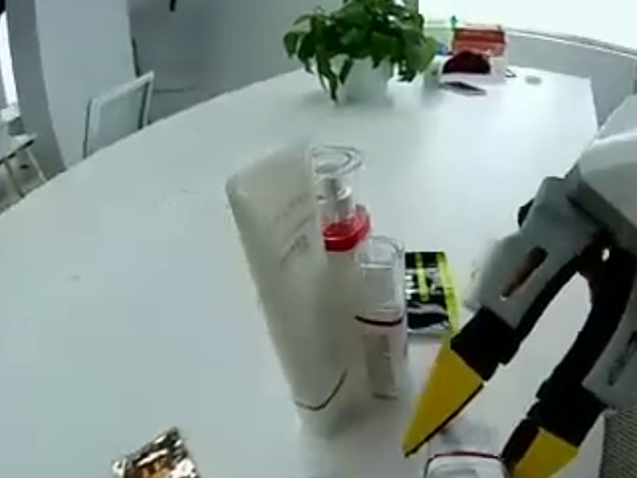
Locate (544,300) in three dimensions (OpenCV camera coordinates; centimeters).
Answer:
(9.0, 2.4, 14.9)

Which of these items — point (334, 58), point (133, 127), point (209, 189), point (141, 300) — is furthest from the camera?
point (133, 127)

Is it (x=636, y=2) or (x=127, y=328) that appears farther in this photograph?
(x=636, y=2)

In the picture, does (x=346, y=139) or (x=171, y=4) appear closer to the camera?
(x=346, y=139)

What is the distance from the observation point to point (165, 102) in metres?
3.32

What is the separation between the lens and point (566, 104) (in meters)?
1.02

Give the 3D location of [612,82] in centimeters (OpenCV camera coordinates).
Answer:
(147.2, -91.3, 172.1)

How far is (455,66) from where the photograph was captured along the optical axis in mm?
1345

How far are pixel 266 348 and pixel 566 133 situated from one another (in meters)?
0.79

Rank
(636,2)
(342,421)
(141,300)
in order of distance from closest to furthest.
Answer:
1. (342,421)
2. (141,300)
3. (636,2)

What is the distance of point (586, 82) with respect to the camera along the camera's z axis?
4.520ft

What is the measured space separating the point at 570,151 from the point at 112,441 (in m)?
0.82

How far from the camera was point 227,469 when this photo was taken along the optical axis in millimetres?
249

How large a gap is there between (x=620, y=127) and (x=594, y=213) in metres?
0.04

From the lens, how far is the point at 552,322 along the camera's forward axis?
316 millimetres

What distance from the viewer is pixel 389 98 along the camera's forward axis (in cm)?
106.2

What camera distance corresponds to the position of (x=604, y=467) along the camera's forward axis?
0.649ft

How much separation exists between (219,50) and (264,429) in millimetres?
3098

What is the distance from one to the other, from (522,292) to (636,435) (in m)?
0.17

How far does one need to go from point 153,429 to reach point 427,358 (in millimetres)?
225

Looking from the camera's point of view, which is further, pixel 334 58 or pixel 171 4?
pixel 171 4

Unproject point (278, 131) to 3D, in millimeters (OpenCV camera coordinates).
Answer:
(-91, -227, 875)

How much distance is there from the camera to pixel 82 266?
511 millimetres
